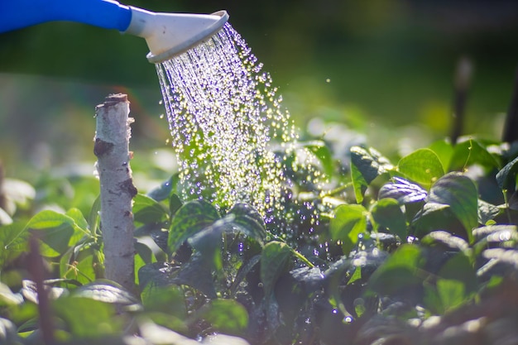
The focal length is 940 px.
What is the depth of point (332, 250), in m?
1.424
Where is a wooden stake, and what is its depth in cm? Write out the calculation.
Pixel: (115, 188)
Opposite edges: (112, 95), (125, 287)
Size in pixels = √((125 - 112)² + (287 - 95)²) = 192 px
Actual size ≈ 28.0 cm
Distance from the camera = focal length × actual size / size in pixels = 940 × 28.0 / 192 = 137.1 cm
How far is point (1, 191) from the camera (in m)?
1.955
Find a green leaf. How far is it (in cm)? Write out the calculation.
Pixel: (458, 198)
Opposite edges: (443, 176), (476, 226)
Size in pixels = √((476 - 443)² + (226 - 176)²) = 60 px
Actual size ≈ 8.0 cm
Distance from the camera = focal length × actual size / size in pixels = 940 × 8.0 / 60 = 125.3 cm
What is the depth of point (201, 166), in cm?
158.0
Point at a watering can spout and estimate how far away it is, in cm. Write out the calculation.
Pixel: (173, 31)
Opposite edges: (125, 32), (222, 26)
Size in pixels = √((222 - 125)² + (32 - 26)²) = 97 px
Actual size ≈ 14.3 cm
Distance from the camera = focal length × actual size / size in pixels = 940 × 14.3 / 97 = 138.6 cm
